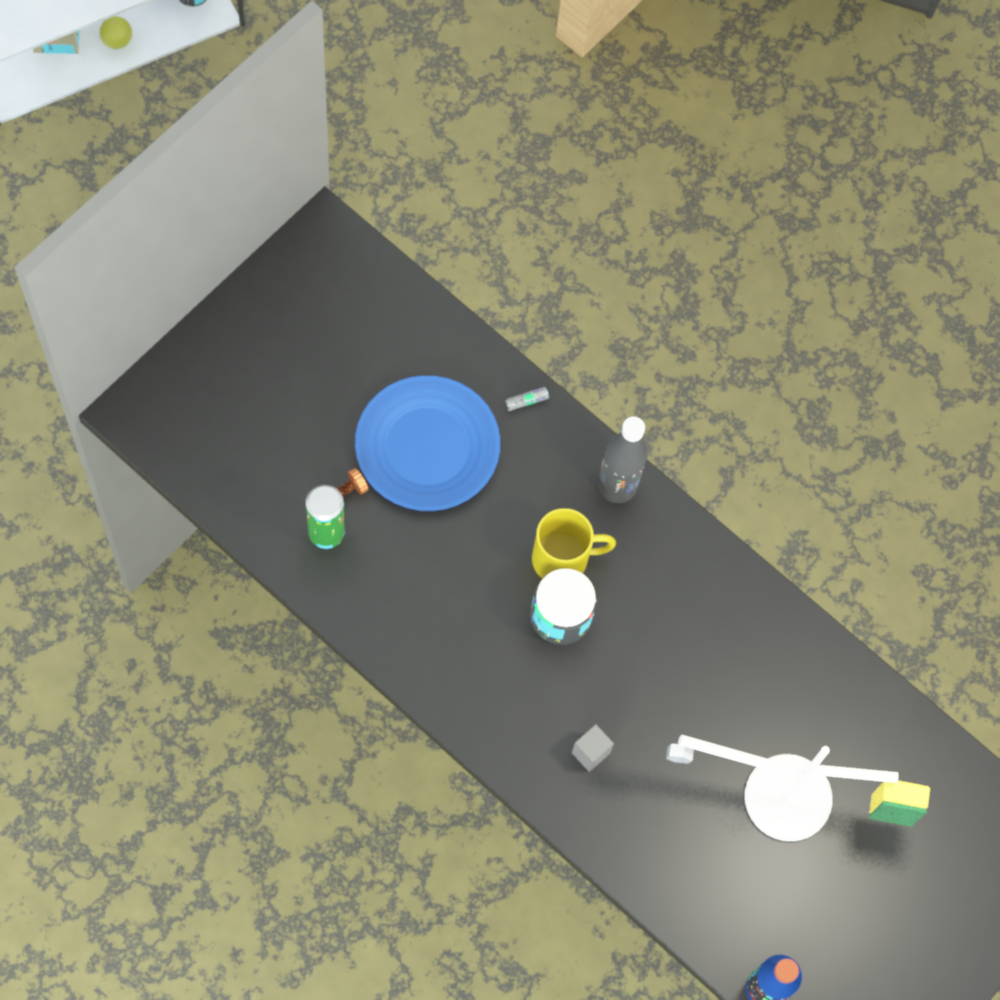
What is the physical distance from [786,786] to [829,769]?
0.186m

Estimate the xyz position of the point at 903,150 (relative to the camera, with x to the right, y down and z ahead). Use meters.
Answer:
(0.818, -0.709, 4.583)

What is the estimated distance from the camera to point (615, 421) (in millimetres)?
4347

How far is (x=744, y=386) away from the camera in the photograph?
14.389ft

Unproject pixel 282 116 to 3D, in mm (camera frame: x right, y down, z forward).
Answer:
(-310, -546, 3219)

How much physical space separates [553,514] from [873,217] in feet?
5.071

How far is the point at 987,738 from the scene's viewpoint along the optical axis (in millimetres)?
4168

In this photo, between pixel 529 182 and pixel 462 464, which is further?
pixel 529 182

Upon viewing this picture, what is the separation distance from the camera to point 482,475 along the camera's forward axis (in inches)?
132.53

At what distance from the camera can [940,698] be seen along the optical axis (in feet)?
13.746

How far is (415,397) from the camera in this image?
3.410 metres

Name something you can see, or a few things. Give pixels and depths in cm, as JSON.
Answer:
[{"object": "sponge", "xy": [899, 803], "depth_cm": 303.7}, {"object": "block", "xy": [592, 748], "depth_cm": 318.7}]

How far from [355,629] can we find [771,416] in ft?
4.427

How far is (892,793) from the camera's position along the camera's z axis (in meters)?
3.041

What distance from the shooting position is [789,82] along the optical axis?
462.4cm

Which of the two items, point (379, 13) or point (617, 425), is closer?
point (617, 425)

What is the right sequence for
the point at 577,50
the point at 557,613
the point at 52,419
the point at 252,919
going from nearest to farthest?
the point at 557,613
the point at 252,919
the point at 52,419
the point at 577,50

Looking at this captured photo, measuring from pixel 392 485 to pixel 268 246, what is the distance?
1.450ft
